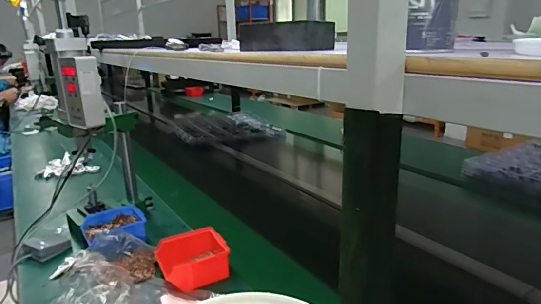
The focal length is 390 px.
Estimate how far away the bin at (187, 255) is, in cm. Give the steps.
Edges: (160, 270), (228, 246)
True span ≈ 15.1 cm
Span in pixels = √((228 − 160)² + (270 − 246)²) = 72 px
Distance from the camera = focal length × true span / span in pixels = 390 × 15.1 / 72 = 81.8 cm
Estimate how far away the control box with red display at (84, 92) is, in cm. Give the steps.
Edges: (76, 56), (88, 129)
True span ≈ 16.5 cm
Span in pixels = √((88 − 76)² + (129 − 56)²) = 74 px
Distance from the camera = focal length × true span / span in pixels = 390 × 16.5 / 74 = 87.0 cm
